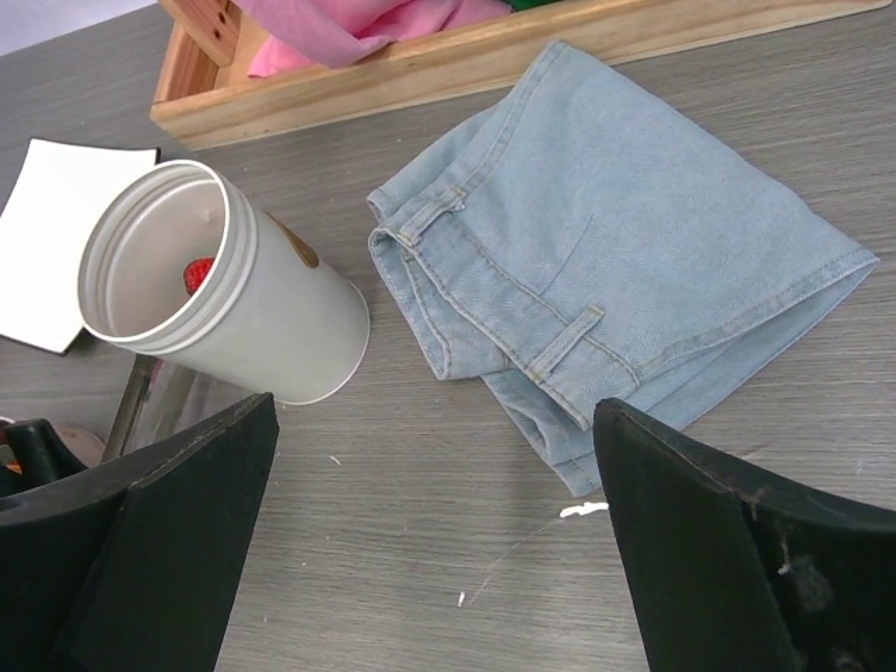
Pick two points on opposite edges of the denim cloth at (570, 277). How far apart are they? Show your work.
True span ≈ 21.7 cm
Edges: (450, 378), (726, 148)
Span in pixels = √((726 − 450)² + (378 − 148)²) = 359 px
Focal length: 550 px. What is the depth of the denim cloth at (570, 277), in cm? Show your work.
Depth = focal length × true span / span in pixels = 550 × 21.7 / 359 = 33.2 cm
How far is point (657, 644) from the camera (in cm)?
10.7
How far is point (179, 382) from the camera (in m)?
0.438
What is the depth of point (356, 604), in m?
0.345
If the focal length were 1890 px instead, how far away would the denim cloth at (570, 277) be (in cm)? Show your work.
Depth = focal length × true span / span in pixels = 1890 × 21.7 / 359 = 114.2 cm
